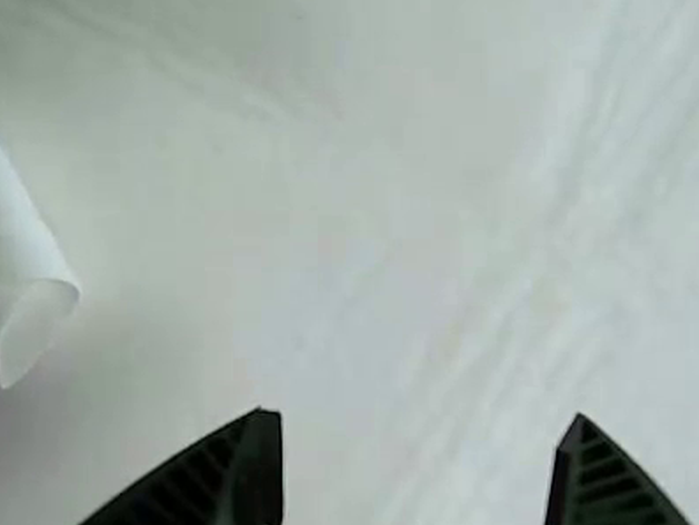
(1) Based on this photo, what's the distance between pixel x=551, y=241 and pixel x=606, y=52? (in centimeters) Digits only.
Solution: 4.7
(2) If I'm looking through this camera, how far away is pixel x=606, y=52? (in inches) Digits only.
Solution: 7.9
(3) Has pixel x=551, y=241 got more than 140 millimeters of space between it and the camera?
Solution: yes
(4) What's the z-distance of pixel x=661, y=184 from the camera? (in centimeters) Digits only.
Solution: 20.5
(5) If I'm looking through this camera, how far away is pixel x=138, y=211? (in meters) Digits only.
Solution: 0.204
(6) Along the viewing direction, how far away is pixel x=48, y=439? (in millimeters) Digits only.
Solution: 213
